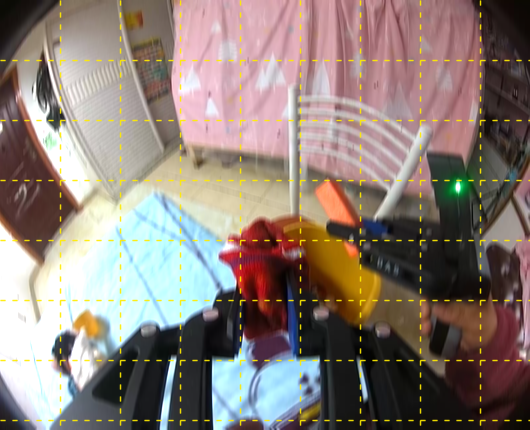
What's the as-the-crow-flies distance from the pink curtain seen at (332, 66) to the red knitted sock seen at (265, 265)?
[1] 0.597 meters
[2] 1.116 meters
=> [2]
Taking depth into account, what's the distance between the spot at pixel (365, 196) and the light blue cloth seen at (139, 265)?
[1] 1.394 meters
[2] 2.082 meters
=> [1]
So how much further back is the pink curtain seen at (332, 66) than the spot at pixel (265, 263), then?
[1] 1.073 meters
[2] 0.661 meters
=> [2]
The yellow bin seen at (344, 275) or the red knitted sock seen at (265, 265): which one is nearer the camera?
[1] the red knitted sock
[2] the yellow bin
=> [1]
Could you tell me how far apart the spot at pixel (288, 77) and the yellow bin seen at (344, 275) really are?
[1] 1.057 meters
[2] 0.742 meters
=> [1]
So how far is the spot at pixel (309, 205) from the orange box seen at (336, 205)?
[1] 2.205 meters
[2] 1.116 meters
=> [2]
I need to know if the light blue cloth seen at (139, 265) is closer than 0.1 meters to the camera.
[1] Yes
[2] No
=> [2]
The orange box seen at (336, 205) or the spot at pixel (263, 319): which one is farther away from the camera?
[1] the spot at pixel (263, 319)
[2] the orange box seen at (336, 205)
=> [2]
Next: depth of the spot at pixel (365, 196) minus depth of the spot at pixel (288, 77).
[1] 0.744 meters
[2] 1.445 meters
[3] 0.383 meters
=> [3]
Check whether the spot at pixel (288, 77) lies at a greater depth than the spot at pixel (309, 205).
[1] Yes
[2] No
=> [2]
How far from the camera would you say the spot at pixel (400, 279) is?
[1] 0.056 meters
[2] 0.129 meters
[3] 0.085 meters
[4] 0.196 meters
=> [2]
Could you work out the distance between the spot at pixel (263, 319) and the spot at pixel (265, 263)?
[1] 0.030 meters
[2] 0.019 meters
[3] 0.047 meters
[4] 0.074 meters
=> [1]
